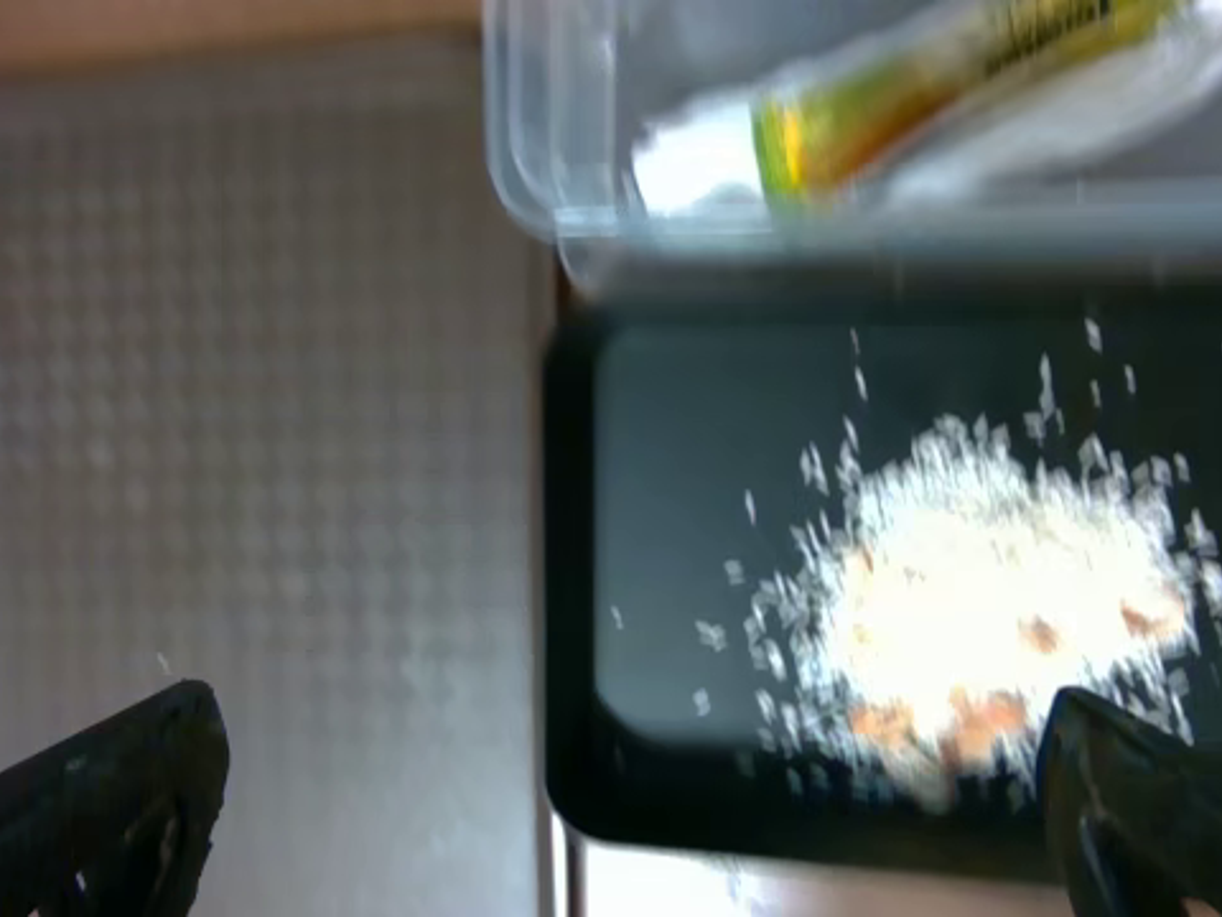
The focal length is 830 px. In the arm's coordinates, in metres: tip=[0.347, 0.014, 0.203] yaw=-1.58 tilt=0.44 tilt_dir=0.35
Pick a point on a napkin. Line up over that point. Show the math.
Napkin: at (1101, 120)
Where the gripper would land: (718, 540)
Offset right in the image: about 0.120 m
Offset up in the image: about 0.136 m
Image right, in the arm's axes = (cos(yaw), sin(yaw)) = (cos(-1.58), sin(-1.58)) = (-0.009, -1.000)
Image up, in the arm's axes = (-sin(yaw), cos(yaw)) = (1.000, -0.009)
Move = offset right * image right + offset up * image up = 0.120 * (-0.009, -1.000) + 0.136 * (1.000, -0.009) = (0.135, -0.121) m
New position = tip + move = (0.347, 0.014) + (0.135, -0.121) = (0.482, -0.107) m
Distance to move = sqrt(0.135^2 + (-0.121)^2) = 0.181 m
Lined up already (within 0.02 m)? 0.181 >= 0.02, so no
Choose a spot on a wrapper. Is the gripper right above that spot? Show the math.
Wrapper: at (973, 62)
Where the gripper would land: (718, 540)
Offset right in the image: about 0.077 m
Offset up in the image: about 0.148 m
Image right, in the arm's axes = (cos(yaw), sin(yaw)) = (cos(-1.58), sin(-1.58)) = (-0.009, -1.000)
Image up, in the arm's axes = (-sin(yaw), cos(yaw)) = (1.000, -0.009)
Move = offset right * image right + offset up * image up = 0.077 * (-0.009, -1.000) + 0.148 * (1.000, -0.009) = (0.147, -0.078) m
New position = tip + move = (0.347, 0.014) + (0.147, -0.078) = (0.494, -0.064) m
Distance to move = sqrt(0.147^2 + (-0.078)^2) = 0.166 m
Lined up (within 0.02 m)? 0.166 >= 0.02, so no
